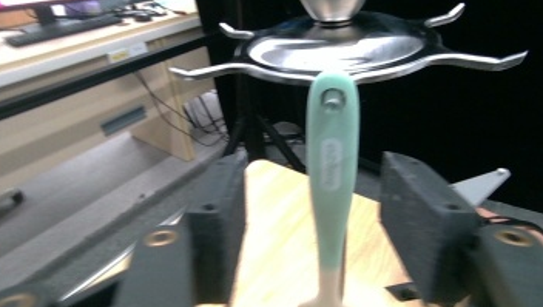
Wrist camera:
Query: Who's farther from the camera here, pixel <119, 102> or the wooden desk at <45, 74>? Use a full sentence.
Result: Depth comparison of pixel <119, 102> and the wooden desk at <45, 74>: the farther is pixel <119, 102>.
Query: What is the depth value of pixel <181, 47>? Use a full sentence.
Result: Looking through the camera, pixel <181, 47> is about 1.32 metres away.
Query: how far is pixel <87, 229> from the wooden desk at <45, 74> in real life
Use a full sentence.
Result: Measured point to point, the wooden desk at <45, 74> and pixel <87, 229> are 0.71 metres apart.
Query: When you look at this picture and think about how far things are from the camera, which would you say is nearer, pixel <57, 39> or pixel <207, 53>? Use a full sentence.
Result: Pixel <57, 39> and pixel <207, 53> differ in depth, and the closer of them is pixel <57, 39>.
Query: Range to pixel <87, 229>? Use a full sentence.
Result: The distance from the camera to pixel <87, 229> is 1.56 metres.
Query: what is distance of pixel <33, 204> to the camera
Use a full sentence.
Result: The distance from the camera to pixel <33, 204> is 1.75 metres.
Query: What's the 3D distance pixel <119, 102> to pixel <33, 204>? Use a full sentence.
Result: A string stretched from pixel <119, 102> to pixel <33, 204> would measure 0.77 metres.
